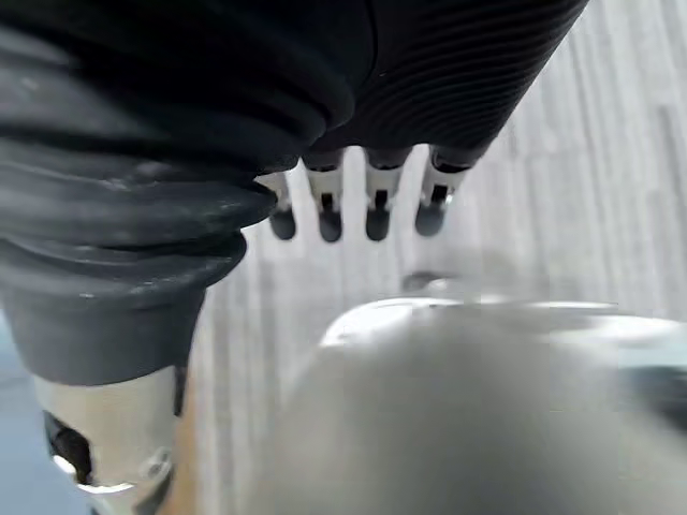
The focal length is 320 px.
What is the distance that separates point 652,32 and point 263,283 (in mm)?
774

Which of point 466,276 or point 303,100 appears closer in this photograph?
point 303,100

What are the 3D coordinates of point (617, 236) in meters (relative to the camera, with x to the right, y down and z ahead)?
(0.444, -0.054, 0.509)

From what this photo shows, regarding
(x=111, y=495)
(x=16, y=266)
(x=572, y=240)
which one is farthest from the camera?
(x=572, y=240)

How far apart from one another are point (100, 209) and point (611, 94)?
0.723 meters

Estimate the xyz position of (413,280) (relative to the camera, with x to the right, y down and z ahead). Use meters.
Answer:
(0.138, 0.017, 0.567)

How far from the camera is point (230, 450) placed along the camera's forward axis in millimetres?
629

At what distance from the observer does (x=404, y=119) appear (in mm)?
86

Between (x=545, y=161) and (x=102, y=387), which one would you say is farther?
(x=545, y=161)

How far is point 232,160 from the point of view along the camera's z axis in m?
0.059

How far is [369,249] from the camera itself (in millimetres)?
579

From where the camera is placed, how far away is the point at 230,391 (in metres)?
0.628

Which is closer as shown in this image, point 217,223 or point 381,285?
point 217,223

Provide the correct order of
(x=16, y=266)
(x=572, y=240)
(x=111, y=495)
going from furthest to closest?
(x=572, y=240)
(x=111, y=495)
(x=16, y=266)

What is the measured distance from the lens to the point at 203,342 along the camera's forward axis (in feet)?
2.106

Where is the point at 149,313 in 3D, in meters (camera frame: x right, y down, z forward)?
(-0.034, 0.008, 0.060)

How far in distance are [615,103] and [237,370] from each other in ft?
2.600

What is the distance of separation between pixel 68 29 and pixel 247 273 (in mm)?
601

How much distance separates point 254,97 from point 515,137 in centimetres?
61.6

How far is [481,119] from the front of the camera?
88 millimetres

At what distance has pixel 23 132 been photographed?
0.040 metres

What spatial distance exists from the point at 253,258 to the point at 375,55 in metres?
0.579

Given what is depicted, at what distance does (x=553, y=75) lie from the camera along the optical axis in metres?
0.535
